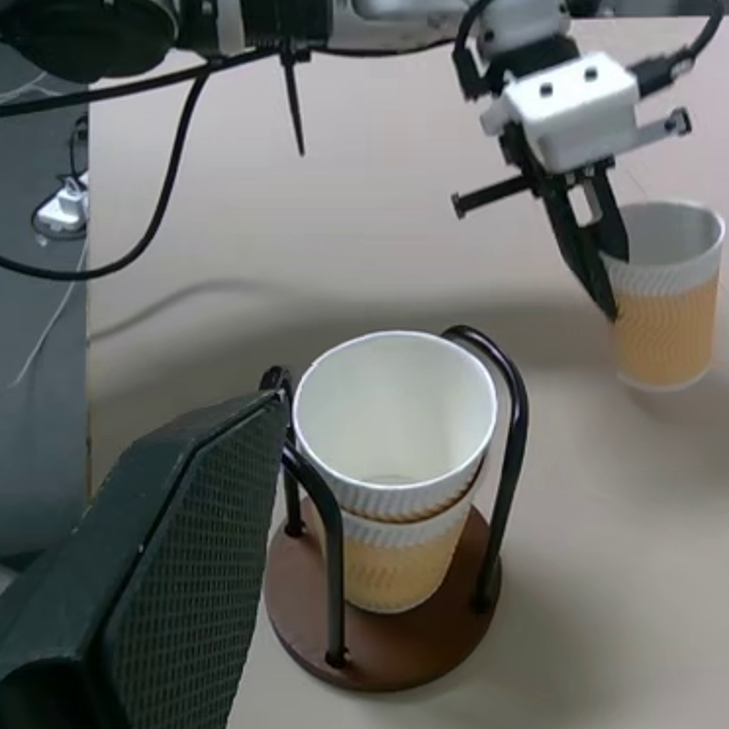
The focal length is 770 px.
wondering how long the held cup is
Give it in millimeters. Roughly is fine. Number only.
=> 99
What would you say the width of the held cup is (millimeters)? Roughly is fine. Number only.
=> 54
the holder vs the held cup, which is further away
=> held cup
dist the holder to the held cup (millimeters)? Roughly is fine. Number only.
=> 206
